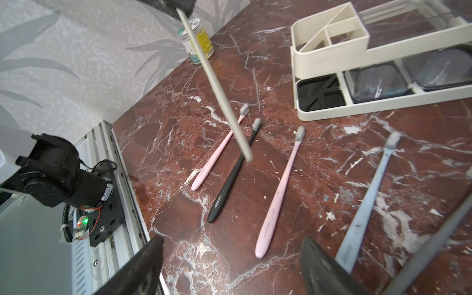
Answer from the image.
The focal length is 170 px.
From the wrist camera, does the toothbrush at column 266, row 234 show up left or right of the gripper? right
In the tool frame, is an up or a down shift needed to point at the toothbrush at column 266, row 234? down
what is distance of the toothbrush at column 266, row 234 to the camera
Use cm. approx. 21.0 cm
